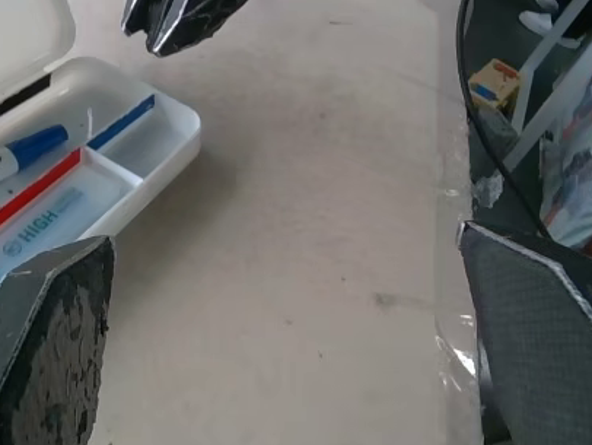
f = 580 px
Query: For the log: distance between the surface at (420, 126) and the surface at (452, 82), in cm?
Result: The distance of the surface at (420, 126) from the surface at (452, 82) is about 7.1 cm.
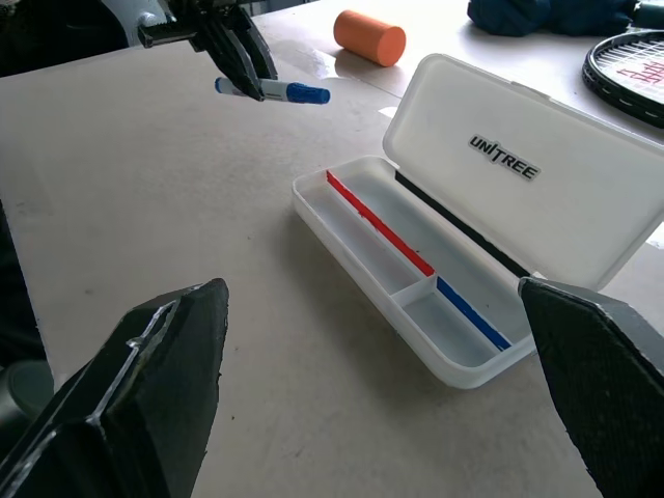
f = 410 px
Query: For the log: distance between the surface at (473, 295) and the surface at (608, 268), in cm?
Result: The distance of the surface at (473, 295) from the surface at (608, 268) is about 7.1 cm.
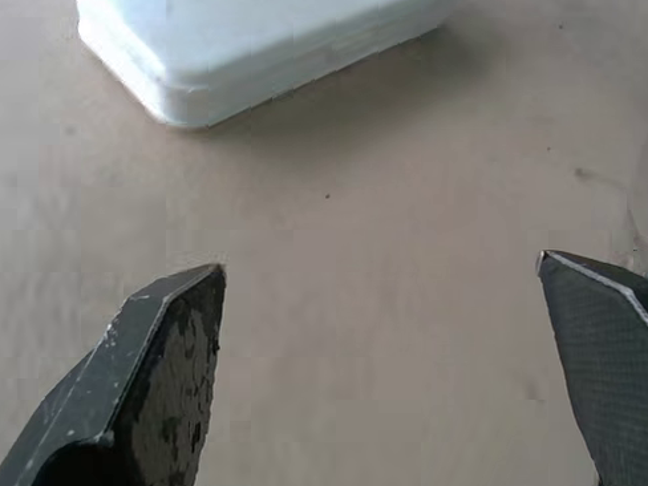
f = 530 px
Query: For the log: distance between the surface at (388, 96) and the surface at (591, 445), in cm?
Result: The distance of the surface at (388, 96) from the surface at (591, 445) is about 20.1 cm.
